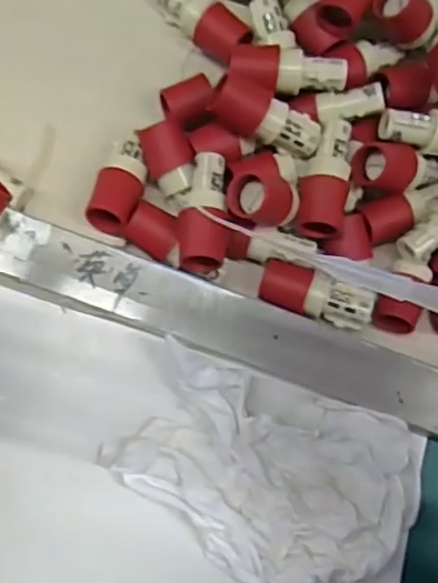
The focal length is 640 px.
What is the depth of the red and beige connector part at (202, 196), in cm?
28.9
